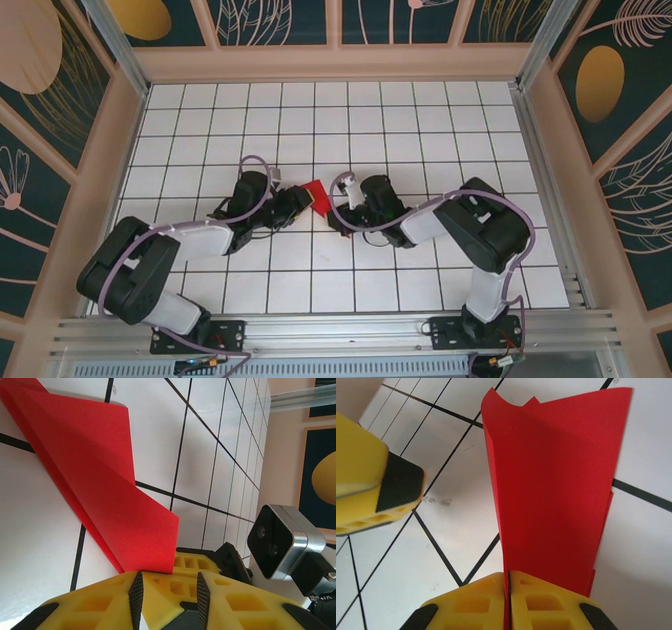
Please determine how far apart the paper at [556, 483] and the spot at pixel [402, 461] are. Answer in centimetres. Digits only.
7.9
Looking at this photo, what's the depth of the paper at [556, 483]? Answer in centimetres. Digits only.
11.6
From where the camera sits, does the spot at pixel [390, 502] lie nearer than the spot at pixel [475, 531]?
yes
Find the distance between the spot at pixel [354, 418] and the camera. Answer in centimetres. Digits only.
47.7
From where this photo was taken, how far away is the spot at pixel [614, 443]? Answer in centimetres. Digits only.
10.6
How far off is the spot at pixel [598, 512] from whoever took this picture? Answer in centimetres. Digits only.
10.0
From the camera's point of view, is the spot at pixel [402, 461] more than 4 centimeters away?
yes
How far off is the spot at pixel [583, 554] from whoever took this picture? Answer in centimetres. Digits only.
9.7
